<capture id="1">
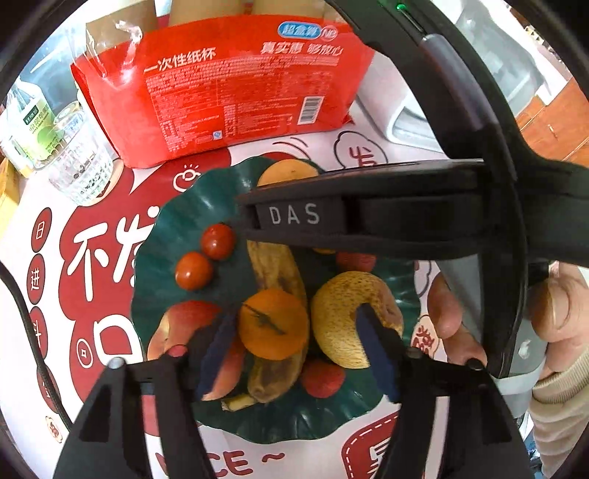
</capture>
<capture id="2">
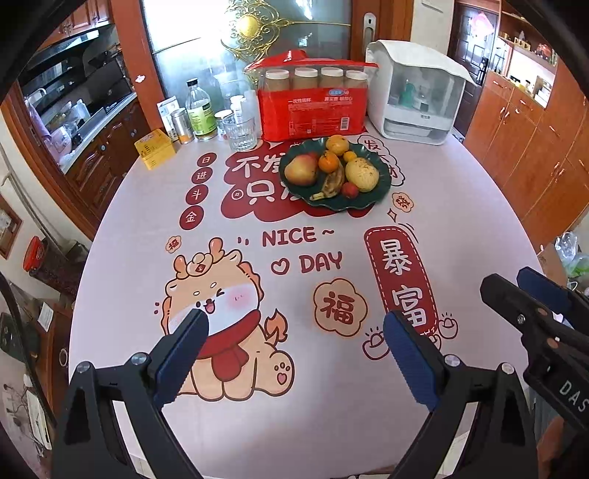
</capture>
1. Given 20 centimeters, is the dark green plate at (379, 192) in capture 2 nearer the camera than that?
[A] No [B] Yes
[A]
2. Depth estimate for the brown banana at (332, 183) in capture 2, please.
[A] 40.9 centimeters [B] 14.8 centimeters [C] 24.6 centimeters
[A]
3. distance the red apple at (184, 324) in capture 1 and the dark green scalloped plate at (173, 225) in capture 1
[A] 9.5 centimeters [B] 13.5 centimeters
[A]
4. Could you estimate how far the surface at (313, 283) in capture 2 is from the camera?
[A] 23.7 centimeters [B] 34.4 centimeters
[B]
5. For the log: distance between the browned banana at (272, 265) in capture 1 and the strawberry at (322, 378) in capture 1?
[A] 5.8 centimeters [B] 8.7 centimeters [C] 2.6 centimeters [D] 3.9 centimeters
[B]
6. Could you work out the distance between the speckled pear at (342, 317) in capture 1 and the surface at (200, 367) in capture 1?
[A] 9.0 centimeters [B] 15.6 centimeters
[A]
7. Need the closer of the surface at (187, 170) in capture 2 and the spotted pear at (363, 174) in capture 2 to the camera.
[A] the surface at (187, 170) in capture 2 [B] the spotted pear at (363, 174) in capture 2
[B]
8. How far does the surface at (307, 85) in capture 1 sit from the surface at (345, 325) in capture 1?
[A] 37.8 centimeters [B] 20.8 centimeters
[B]
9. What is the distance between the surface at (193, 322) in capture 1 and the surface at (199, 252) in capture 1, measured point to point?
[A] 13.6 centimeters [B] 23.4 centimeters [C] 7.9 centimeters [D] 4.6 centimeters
[C]
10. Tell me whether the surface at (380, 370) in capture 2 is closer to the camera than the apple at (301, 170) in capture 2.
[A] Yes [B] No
[A]
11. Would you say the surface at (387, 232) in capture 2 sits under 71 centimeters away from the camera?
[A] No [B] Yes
[B]
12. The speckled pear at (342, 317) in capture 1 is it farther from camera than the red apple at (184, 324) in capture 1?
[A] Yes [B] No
[A]
